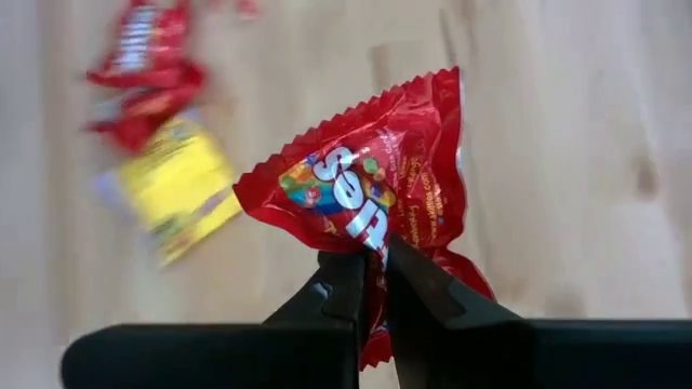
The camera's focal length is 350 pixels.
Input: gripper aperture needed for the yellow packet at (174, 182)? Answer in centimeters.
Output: 6.6 cm.
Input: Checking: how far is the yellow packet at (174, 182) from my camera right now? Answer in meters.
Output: 0.213 m.
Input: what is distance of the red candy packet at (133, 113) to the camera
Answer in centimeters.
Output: 21.6 cm.
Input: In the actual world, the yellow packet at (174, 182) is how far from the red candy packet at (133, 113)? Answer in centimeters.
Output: 5.0 cm.
